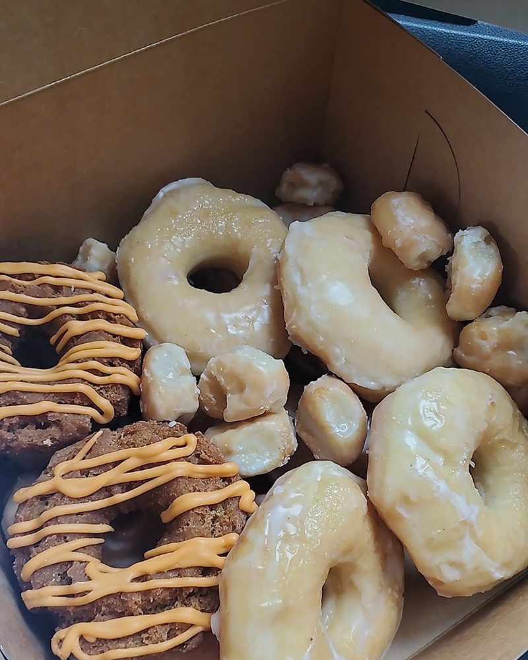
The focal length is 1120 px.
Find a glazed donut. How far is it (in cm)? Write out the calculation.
Location: (195, 246)
Endpoints: (167, 185), (239, 345)
Size in the image = sqrt((239 - 167)^2 + (345 - 185)^2) = 175 px
Actual size: about 8.1 cm
Distance from the camera = focal length * actual size / size in the image = 1120 * 8.1 / 175 = 51.8 cm
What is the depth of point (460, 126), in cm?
51.0
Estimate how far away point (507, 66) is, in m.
0.56
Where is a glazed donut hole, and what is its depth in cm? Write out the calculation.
Location: (472, 274)
Endpoints: (465, 320), (480, 227)
Size in the image = sqrt((480 - 465)^2 + (320 - 227)^2) = 94 px
Actual size: about 4.2 cm
Distance from the camera = focal length * actual size / size in the image = 1120 * 4.2 / 94 = 50.0 cm
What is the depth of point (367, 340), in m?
0.49
